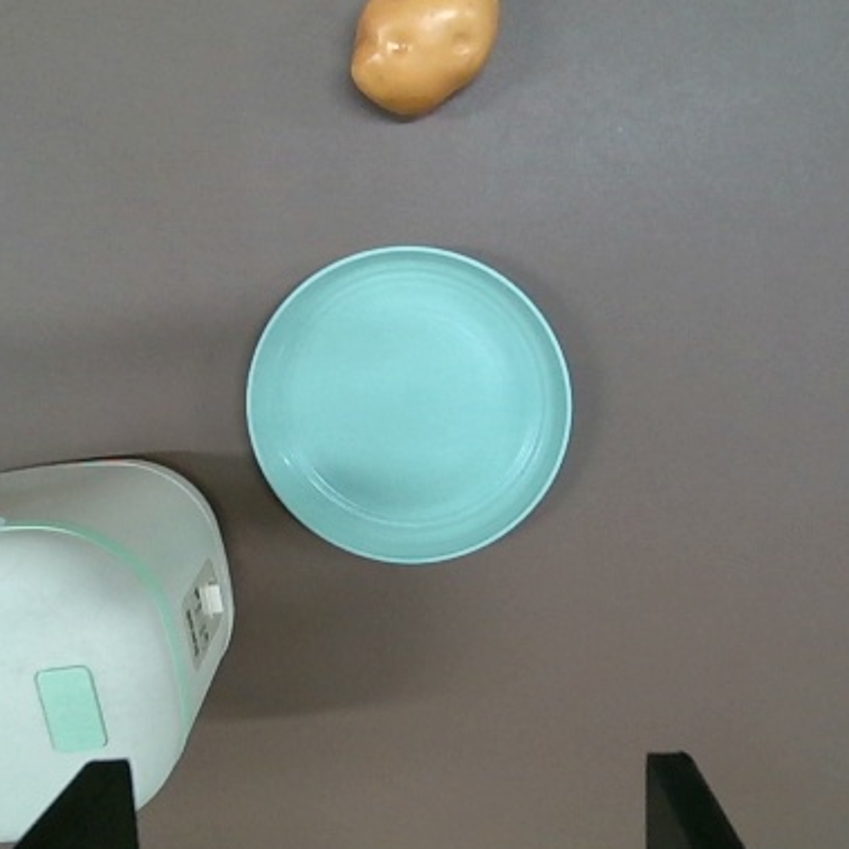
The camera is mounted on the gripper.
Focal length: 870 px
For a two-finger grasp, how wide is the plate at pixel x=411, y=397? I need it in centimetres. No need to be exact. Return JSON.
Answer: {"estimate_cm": 20}
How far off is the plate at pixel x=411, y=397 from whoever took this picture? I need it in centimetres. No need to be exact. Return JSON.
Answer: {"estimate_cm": 55}
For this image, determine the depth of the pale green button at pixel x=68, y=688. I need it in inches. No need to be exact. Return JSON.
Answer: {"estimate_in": 16}
